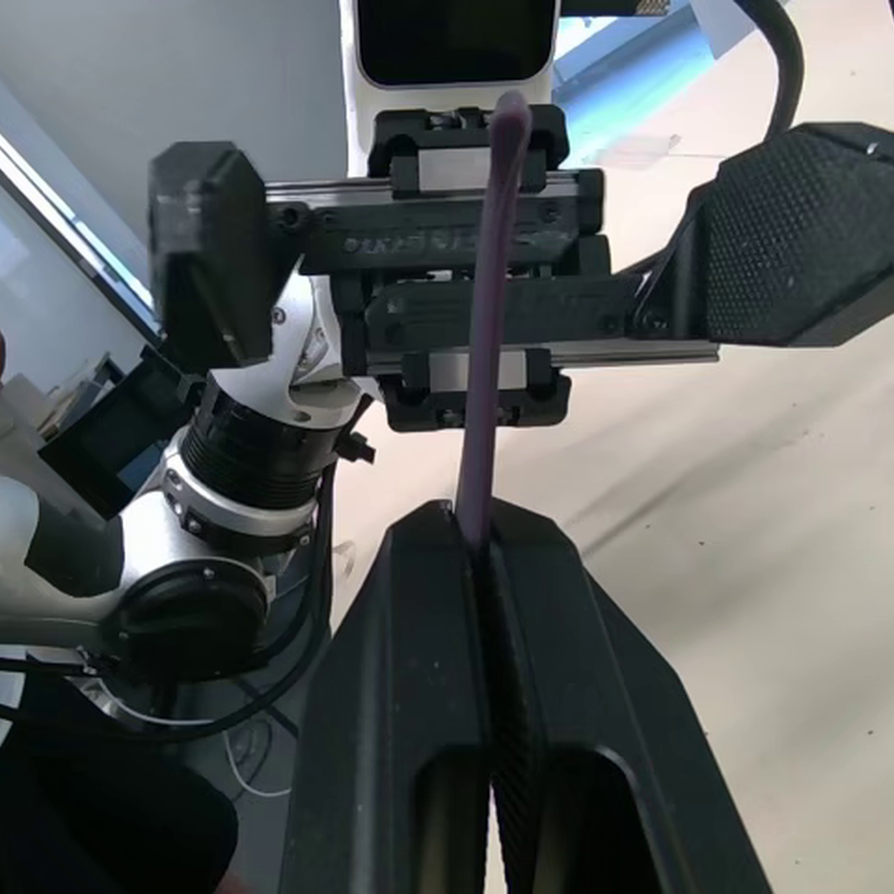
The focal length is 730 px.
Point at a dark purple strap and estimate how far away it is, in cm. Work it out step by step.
Pixel: (488, 317)
Edge pixels: (467, 538), (514, 92)
Size in pixels = sqrt((514 - 467)**2 + (538 - 92)**2) = 448 px
Real size ~ 4.7 cm
Depth = focal length * real size / size in pixels = 730 * 4.7 / 448 = 7.7 cm
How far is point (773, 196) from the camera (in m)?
0.092
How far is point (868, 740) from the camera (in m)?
0.192
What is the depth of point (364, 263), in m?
0.134
